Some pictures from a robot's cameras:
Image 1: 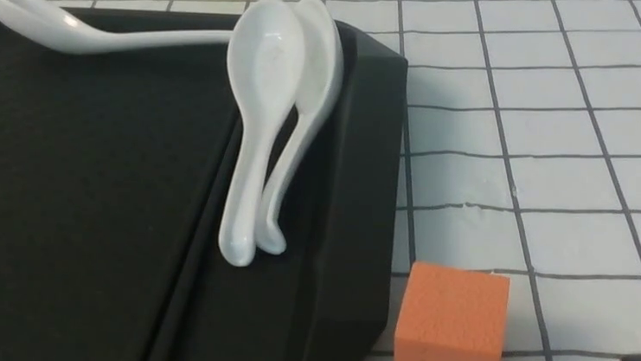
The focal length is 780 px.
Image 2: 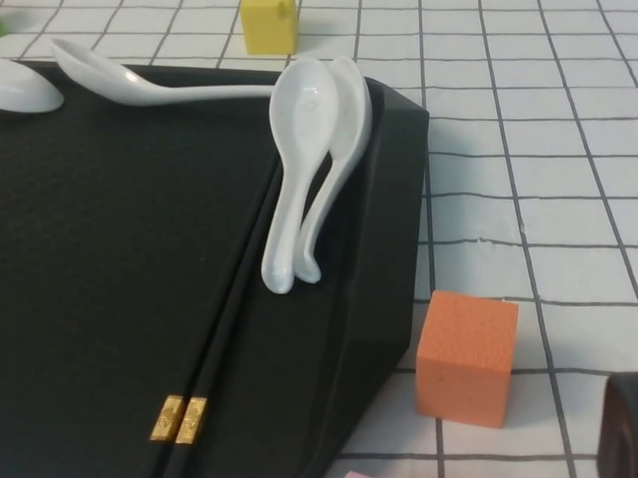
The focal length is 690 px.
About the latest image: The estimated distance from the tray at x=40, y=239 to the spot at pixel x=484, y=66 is 11.6 inches.
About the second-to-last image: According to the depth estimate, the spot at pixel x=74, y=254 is 12.5 inches from the camera.
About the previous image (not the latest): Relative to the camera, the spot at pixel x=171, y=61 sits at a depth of 16.6 inches.
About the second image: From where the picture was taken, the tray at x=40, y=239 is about 13.7 inches away.
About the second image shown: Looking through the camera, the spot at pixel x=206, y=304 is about 12.2 inches away.
